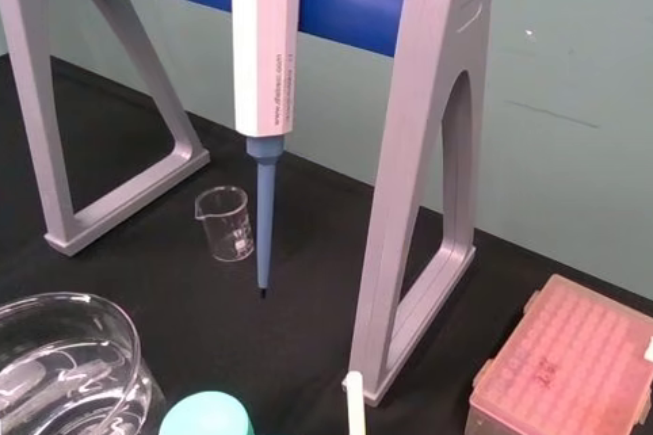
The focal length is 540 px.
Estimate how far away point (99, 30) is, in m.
1.06
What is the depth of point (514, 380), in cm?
30.8
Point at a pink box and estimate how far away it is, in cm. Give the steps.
Pixel: (562, 396)
Edge pixels: (504, 345), (635, 422)
Apparent size = √((635 − 504)² + (422 − 345)²) = 152 px
Physical size ≈ 8.2 cm
Distance = focal length × physical size / apparent size = 540 × 8.2 / 152 = 29.1 cm
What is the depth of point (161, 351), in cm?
37.5
